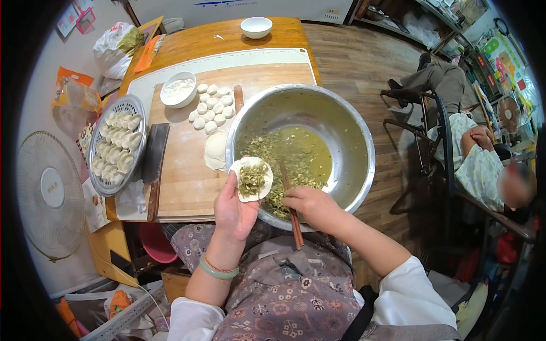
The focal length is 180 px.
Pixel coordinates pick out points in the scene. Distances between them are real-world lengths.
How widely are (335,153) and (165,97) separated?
55.9 cm

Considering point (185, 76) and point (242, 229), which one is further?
point (185, 76)

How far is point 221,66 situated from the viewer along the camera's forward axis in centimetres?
53.8

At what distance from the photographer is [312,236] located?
430mm

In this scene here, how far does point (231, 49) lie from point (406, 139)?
4.685 feet

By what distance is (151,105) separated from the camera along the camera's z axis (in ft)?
1.531

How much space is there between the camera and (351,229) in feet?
0.970

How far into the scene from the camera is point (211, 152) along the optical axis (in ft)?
1.512

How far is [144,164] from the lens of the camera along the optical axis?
43.1 cm

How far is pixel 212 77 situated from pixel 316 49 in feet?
3.859

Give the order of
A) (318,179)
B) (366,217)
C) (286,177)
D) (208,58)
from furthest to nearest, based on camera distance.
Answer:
(366,217), (208,58), (318,179), (286,177)

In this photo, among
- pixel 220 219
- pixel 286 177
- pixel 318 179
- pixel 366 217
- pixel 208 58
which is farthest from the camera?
pixel 366 217

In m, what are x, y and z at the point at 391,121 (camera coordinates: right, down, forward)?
(0.901, -0.385, 1.236)

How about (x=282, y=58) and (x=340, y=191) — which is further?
(x=282, y=58)

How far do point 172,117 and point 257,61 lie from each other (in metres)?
0.363

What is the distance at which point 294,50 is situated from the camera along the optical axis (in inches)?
23.20

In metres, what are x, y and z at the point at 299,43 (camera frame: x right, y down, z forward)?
(0.069, -0.526, 0.607)

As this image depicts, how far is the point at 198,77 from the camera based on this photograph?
0.495 meters

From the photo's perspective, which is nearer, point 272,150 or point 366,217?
point 272,150

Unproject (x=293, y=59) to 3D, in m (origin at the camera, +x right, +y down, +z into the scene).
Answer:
(0.037, -0.410, 0.578)

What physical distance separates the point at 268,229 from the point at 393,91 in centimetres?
139.0

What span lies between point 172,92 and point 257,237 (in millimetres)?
527

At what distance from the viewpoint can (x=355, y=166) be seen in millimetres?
435
